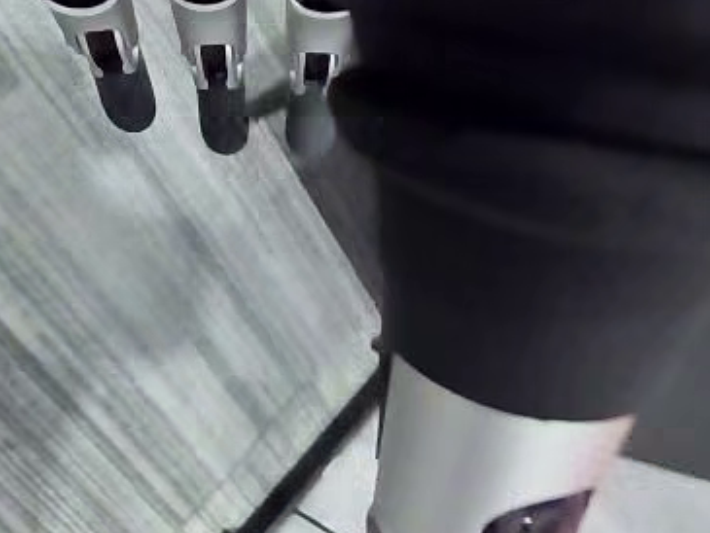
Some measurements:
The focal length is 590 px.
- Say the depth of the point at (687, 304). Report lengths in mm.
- 60 mm
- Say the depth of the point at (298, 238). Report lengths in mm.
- 776 mm
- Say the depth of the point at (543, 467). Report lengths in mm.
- 71 mm
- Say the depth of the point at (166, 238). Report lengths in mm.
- 663 mm
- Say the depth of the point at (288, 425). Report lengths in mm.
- 778 mm
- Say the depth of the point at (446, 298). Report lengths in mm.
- 63 mm
